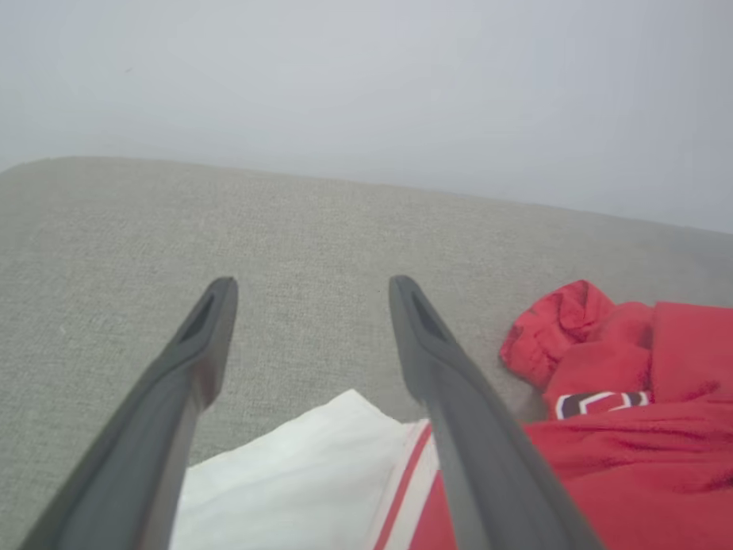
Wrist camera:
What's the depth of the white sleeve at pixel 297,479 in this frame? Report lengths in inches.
7.3
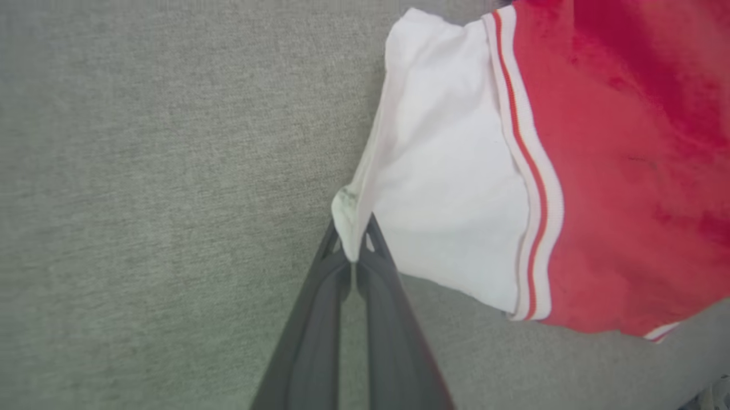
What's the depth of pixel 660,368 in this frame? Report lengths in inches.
5.7
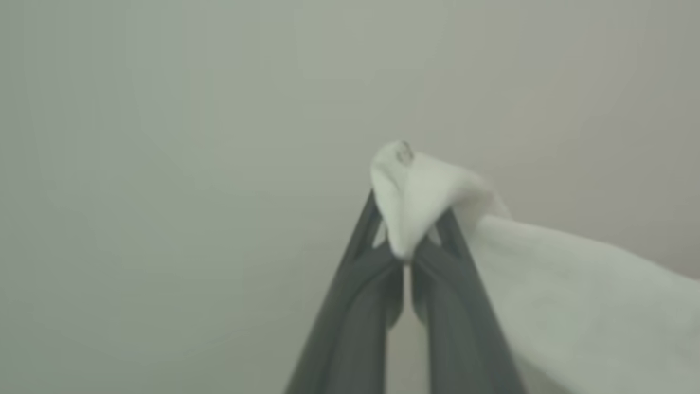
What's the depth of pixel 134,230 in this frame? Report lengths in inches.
14.2
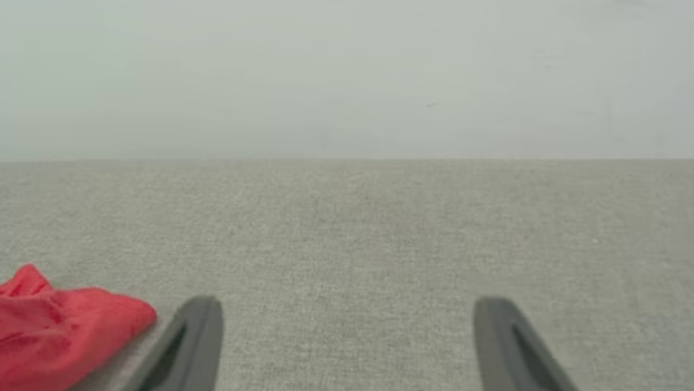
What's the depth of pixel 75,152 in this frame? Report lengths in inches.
27.0
